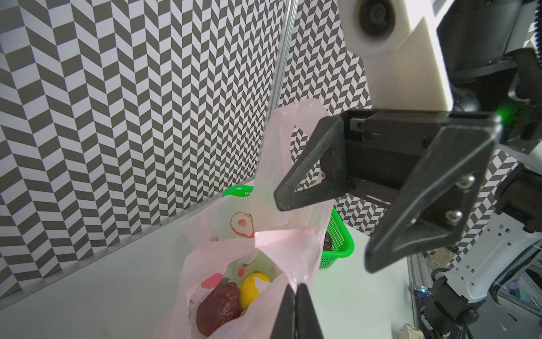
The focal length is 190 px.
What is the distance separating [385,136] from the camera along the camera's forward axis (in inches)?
5.11

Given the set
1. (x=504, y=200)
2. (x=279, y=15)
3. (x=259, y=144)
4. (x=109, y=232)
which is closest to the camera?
(x=504, y=200)

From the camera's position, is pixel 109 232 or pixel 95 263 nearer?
pixel 95 263

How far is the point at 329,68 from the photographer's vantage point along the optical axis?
0.691 m

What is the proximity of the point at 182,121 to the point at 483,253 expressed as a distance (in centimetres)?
74.5

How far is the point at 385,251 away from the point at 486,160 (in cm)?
6.8

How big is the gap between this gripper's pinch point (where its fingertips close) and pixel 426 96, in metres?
0.134

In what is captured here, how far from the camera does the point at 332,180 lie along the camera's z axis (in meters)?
0.173

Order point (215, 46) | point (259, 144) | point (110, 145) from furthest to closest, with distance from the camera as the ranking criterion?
point (259, 144), point (215, 46), point (110, 145)

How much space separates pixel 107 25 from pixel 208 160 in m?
0.369

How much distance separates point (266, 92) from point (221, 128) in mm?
258

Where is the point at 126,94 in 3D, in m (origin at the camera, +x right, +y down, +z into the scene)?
(-0.332, -0.171, 0.380)

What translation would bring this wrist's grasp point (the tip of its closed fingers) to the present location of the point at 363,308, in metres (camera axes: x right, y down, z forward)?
(0.182, 0.246, 0.399)

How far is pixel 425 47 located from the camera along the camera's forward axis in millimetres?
101

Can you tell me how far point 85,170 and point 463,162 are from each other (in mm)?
564

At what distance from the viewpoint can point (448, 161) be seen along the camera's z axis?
0.093 metres

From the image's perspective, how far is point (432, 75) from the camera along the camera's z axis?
0.108 meters

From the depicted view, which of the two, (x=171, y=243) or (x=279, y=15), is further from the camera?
(x=279, y=15)

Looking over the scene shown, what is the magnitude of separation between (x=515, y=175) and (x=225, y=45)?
2.273 feet

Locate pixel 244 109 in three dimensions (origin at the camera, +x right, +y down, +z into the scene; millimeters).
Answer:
(-175, -263, 696)

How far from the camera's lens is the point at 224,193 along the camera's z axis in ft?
1.865

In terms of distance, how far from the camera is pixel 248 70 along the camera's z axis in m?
0.639

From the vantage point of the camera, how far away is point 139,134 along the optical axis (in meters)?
0.428

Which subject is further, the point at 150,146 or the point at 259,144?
the point at 259,144

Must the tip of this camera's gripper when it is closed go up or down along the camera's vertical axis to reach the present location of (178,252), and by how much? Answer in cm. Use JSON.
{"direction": "down", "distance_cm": 10.9}

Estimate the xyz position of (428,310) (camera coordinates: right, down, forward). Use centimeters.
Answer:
(35.4, 30.5, 49.6)

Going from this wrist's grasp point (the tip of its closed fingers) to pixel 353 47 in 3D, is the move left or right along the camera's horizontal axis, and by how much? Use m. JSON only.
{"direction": "right", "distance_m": 0.036}
